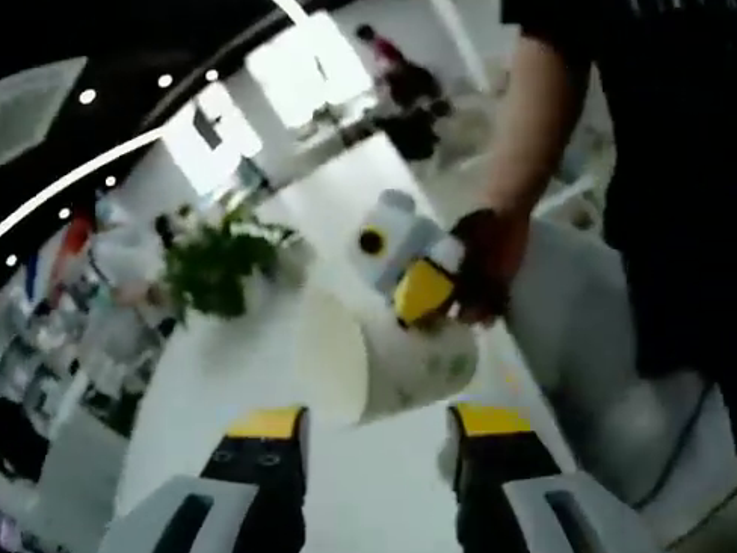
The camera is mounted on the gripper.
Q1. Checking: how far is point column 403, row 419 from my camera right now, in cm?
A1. about 43.5 cm

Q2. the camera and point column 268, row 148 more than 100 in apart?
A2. yes

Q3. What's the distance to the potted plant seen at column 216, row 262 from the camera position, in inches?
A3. about 29.6 in

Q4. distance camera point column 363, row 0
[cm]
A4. about 364.3 cm

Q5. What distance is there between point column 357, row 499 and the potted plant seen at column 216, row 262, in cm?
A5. about 63.2 cm

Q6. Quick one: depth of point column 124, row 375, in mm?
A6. about 1968 mm

